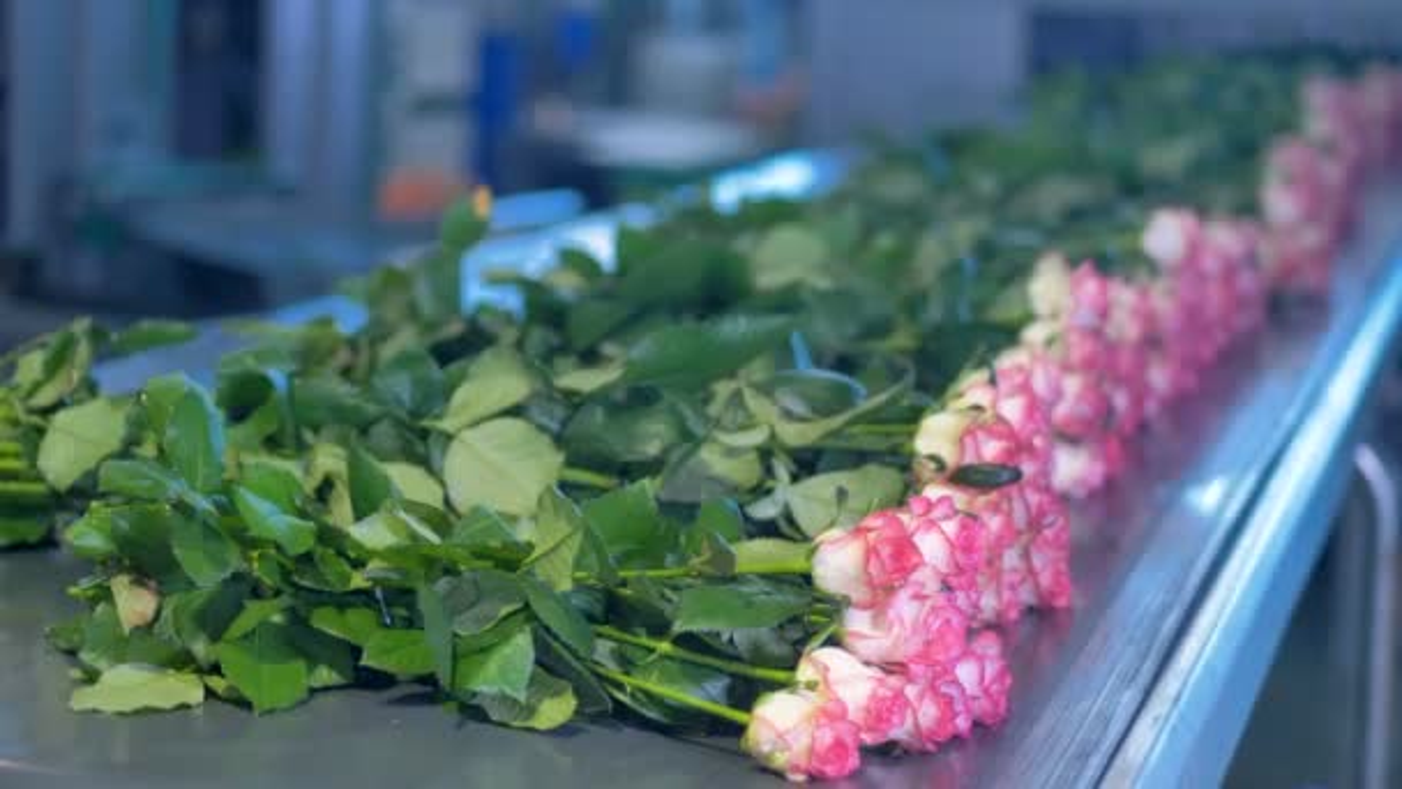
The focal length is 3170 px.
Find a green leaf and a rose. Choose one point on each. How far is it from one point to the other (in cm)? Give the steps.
Green leaf: pixel (702, 351), depth ~ 153.3 cm
Rose: pixel (907, 626), depth ~ 128.4 cm
Offset in the image plane ~ 14.2 cm
Depth offset = 153.3 - 128.4 = 24.9 cm
Distance = sqrt(offset in the image plane**2 + depth offset**2) = sqrt(14.2**2 + 24.9**2) = 28.7 cm
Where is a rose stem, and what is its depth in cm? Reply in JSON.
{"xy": [695, 656], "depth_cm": 131.0}
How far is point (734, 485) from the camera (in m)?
1.432
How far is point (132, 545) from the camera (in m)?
1.333
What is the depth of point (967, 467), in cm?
142.9
